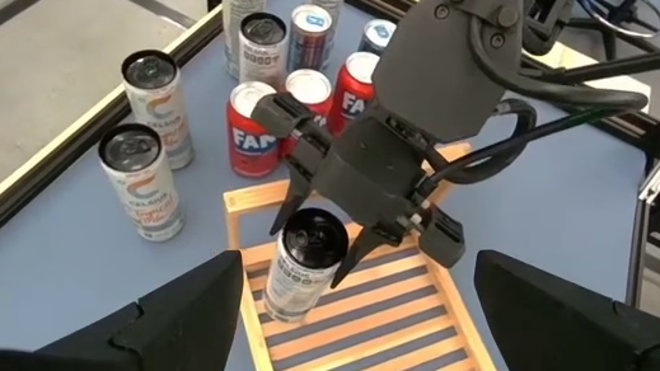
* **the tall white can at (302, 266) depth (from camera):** 13 inches
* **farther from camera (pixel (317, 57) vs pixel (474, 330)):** Pixel (317, 57)
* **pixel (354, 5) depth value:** 31 inches
